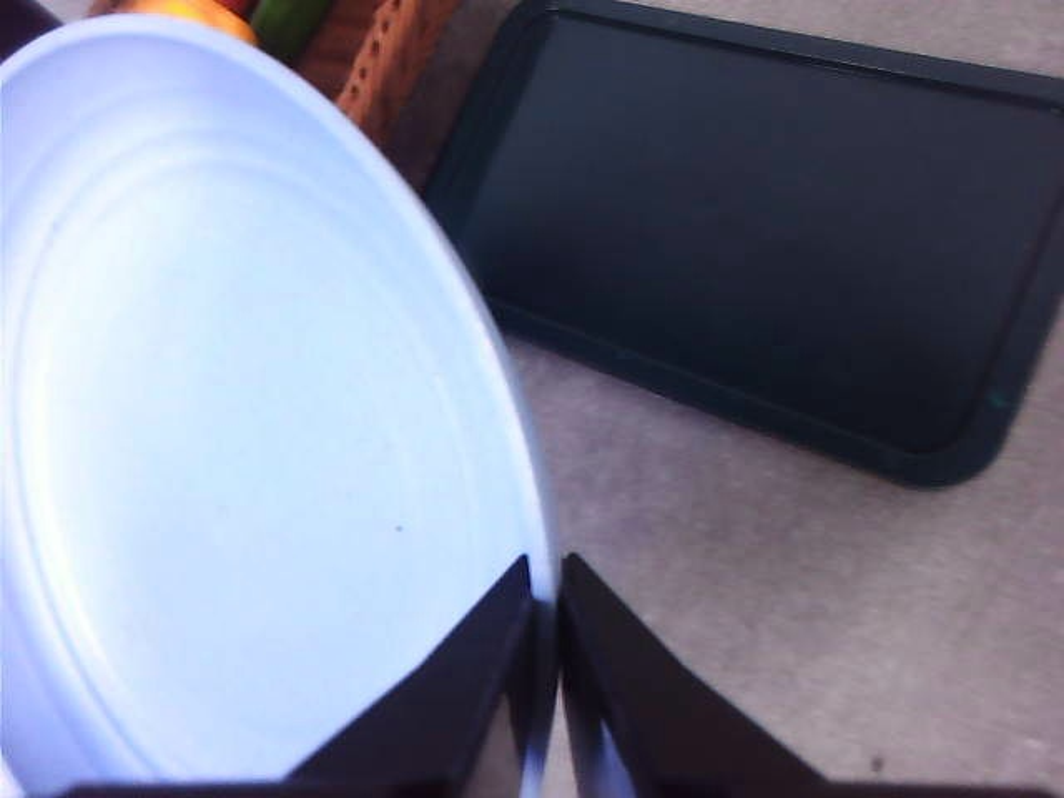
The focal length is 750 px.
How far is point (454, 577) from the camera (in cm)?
14.2
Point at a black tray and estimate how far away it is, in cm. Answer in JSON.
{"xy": [800, 233], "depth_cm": 30.2}
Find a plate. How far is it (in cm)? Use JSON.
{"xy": [271, 472], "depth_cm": 15.9}
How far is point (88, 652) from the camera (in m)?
0.192
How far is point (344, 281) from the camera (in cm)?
14.1
